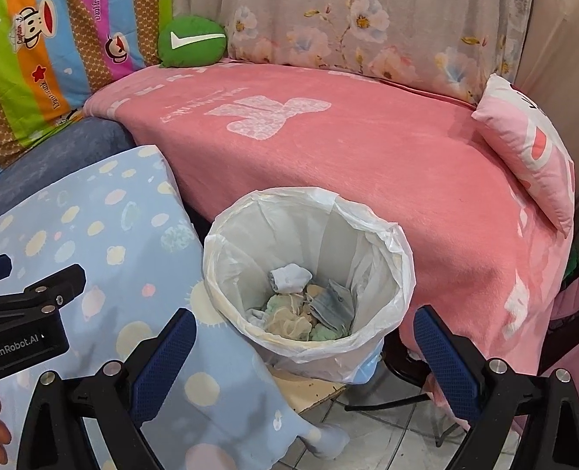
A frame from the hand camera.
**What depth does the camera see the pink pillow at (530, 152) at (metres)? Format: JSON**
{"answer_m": 0.389}

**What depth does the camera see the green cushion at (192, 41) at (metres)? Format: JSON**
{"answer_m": 0.990}

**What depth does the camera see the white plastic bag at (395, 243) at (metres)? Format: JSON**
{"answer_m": 0.328}

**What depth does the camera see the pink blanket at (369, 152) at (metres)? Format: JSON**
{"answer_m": 0.456}

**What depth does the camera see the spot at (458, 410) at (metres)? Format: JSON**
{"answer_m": 0.062}

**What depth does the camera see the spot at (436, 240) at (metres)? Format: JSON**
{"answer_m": 0.330}

